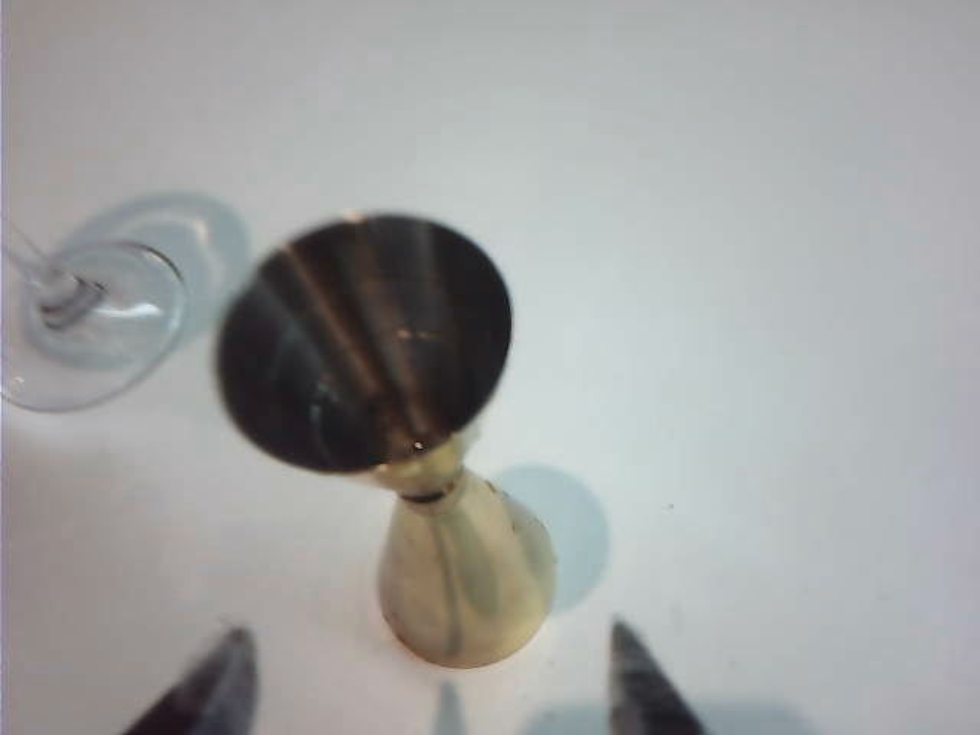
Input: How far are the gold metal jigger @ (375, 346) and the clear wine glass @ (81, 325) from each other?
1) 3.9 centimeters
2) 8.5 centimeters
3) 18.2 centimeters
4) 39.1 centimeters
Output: 3
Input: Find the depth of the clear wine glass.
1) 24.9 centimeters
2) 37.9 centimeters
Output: 1
